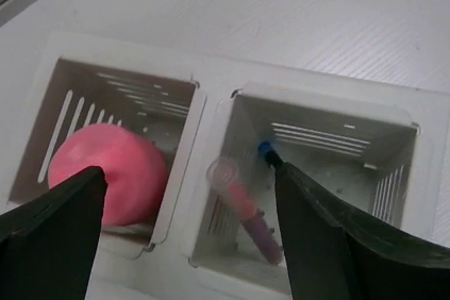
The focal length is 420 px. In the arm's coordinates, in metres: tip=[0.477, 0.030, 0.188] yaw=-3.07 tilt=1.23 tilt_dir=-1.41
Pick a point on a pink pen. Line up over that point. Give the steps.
Pink pen: pixel (225, 171)
Spot straight below the gripper: (209, 187)
Offset right in the image ≈ 0.007 m
Offset up in the image ≈ 0.005 m
Image right, in the arm's axes = (cos(yaw), sin(yaw)) = (cos(-3.07), sin(-3.07)) = (-0.997, -0.072)
Image up, in the arm's axes = (-sin(yaw), cos(yaw)) = (0.072, -0.997)
Move = offset right × image right + offset up × image up = 0.007 × (-0.997, -0.072) + 0.005 × (0.072, -0.997) = (-0.007, -0.005) m
Target = tip + move = (0.477, 0.030) + (-0.007, -0.005) = (0.470, 0.025) m
Distance to move = √((-0.007)² + (-0.005)²) = 0.009 m
Lined up already (within 0.02 m)? 0.009 < 0.02, so yes
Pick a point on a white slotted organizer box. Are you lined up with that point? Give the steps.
White slotted organizer box: pixel (368, 139)
Spot straight below the gripper: (209, 187)
Offset right in the image ≈ 0.069 m
Offset up in the image ≈ 0.023 m
Image right, in the arm's axes = (cos(yaw), sin(yaw)) = (cos(-3.07), sin(-3.07)) = (-0.997, -0.072)
Image up, in the arm's axes = (-sin(yaw), cos(yaw)) = (0.072, -0.997)
Move = offset right × image right + offset up × image up = 0.069 × (-0.997, -0.072) + 0.023 × (0.072, -0.997) = (-0.067, -0.028) m
Target = tip + move = (0.477, 0.030) + (-0.067, -0.028) = (0.410, 0.002) m
Distance to move = √((-0.067)² + (-0.028)²) = 0.073 m
Lined up (within 0.02 m)? 0.073 ≥ 0.02, so no
